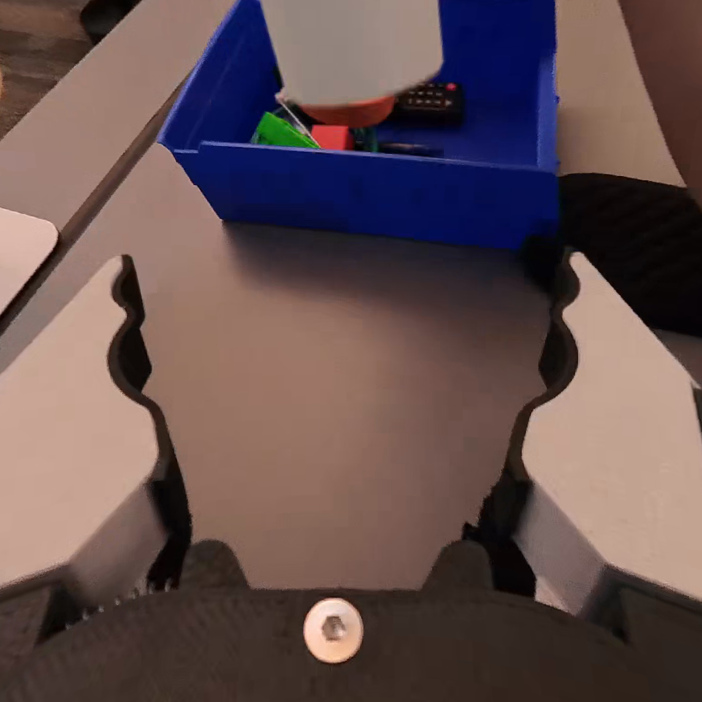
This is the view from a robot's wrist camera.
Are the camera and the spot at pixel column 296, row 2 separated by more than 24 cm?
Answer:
no
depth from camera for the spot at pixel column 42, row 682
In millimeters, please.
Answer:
51
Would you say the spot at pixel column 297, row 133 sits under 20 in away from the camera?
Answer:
yes
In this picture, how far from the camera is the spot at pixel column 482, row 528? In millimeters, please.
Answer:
317
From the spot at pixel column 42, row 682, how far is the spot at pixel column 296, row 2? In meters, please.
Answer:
0.195
